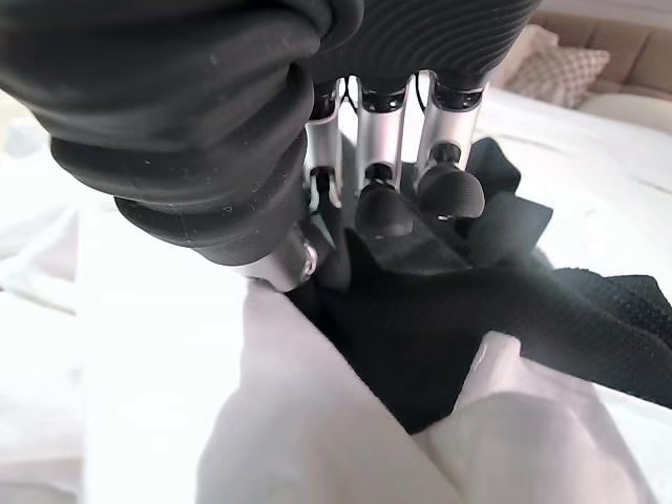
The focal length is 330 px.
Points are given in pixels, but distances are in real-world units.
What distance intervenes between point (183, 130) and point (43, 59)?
18 mm

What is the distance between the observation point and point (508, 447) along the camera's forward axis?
9.9cm

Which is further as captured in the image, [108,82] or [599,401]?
[599,401]

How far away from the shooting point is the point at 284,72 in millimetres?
60

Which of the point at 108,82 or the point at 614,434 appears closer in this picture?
the point at 108,82

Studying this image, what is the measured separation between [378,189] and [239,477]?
0.11 meters

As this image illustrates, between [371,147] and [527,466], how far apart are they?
12.4 cm

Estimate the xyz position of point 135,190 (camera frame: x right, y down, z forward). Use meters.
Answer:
(-0.034, -0.014, 0.061)

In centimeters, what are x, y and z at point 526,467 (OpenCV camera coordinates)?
(6.1, 5.9, 9.7)

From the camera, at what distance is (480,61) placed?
9.3 centimetres

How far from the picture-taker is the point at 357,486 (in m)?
0.10

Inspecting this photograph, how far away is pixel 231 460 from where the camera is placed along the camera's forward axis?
0.11 meters

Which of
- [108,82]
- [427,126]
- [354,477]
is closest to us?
[108,82]

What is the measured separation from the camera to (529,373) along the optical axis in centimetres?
11.1

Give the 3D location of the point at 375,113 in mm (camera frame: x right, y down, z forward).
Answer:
(21, -60, 129)

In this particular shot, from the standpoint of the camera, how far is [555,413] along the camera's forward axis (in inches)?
4.20

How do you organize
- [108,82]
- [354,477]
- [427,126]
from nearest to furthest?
[108,82], [354,477], [427,126]

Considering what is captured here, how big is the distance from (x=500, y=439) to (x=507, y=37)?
0.11m

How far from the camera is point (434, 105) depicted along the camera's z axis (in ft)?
0.42

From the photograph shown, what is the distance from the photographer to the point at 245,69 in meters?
0.05

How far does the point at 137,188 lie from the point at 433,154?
121 mm

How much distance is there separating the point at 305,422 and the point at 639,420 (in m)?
0.11
